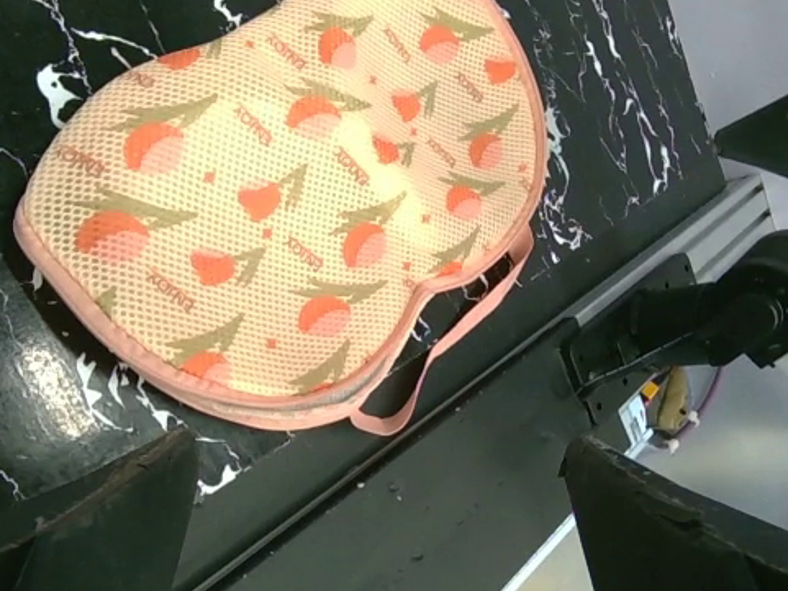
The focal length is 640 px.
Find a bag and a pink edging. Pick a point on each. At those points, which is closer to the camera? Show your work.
Bag: pixel (253, 212), depth: about 30.5 cm
Pink edging: pixel (184, 387), depth: about 26.3 cm
Compare the depths: 26.3 < 30.5
Closer to the camera: pink edging
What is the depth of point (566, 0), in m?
0.50
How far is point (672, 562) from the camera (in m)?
0.10
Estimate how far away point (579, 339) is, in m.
0.47
